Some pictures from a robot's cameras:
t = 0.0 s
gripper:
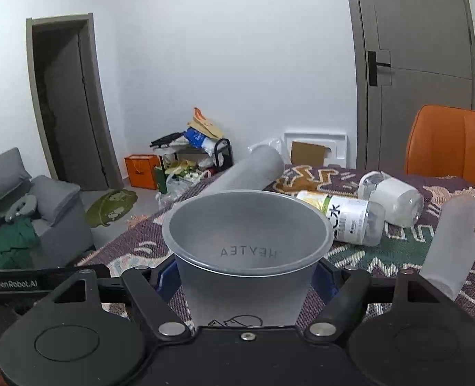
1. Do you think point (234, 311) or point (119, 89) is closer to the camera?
point (234, 311)
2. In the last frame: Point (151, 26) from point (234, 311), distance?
246 centimeters
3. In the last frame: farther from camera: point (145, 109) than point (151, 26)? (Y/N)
Y
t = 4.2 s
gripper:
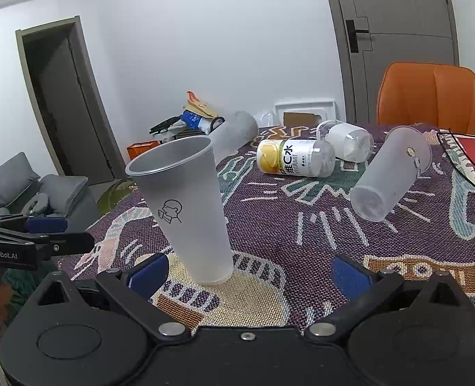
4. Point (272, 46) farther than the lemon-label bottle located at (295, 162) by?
122 centimeters
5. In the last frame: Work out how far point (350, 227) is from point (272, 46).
173 centimeters
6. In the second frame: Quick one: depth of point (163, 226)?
23 centimeters
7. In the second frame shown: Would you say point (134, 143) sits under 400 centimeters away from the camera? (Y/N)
Y
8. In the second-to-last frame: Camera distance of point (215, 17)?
163 centimeters
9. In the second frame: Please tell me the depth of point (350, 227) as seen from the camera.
29 centimeters
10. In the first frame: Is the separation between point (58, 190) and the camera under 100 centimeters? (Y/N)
N
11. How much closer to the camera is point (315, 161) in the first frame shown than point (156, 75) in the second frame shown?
42 centimeters
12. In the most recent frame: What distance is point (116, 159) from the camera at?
272 centimeters
